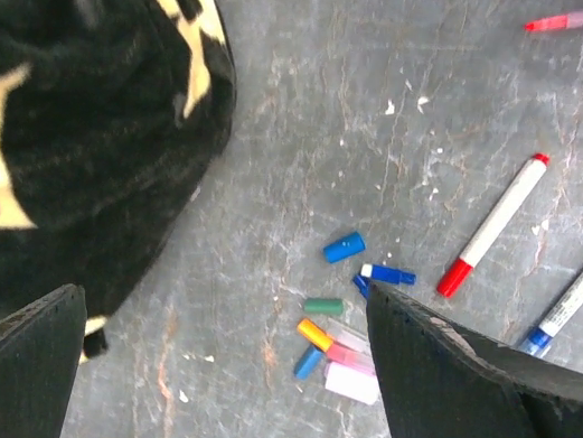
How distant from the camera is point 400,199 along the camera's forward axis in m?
0.400

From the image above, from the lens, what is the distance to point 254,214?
43.1cm

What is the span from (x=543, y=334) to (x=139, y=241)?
0.294m

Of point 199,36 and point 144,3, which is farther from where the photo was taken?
point 199,36

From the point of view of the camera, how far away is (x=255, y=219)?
0.431 m

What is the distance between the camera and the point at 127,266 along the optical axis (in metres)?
0.341

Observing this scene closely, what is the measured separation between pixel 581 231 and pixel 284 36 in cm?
27.7

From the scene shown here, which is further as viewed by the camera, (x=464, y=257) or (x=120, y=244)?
(x=464, y=257)

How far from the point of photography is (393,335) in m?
0.126

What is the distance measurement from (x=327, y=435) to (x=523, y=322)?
17.6 centimetres

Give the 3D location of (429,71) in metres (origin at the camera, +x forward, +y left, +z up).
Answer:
(0.399, -0.106, 0.116)

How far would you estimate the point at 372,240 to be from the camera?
0.404 meters

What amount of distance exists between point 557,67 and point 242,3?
26.1 centimetres

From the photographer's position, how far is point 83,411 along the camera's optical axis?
469 millimetres

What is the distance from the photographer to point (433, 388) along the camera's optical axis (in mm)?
103

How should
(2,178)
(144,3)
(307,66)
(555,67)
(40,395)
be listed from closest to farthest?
(40,395)
(2,178)
(144,3)
(555,67)
(307,66)

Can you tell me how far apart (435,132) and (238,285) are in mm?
206

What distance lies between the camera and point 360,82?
1.355ft

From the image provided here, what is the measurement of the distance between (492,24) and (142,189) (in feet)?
0.953

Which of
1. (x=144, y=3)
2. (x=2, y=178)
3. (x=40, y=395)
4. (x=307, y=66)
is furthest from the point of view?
(x=307, y=66)

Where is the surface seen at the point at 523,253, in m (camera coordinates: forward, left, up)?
(0.375, -0.167, -0.026)

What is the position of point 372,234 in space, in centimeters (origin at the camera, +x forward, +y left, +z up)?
(40.4, -6.4, -1.3)

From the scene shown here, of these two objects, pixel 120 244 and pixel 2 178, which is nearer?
pixel 2 178
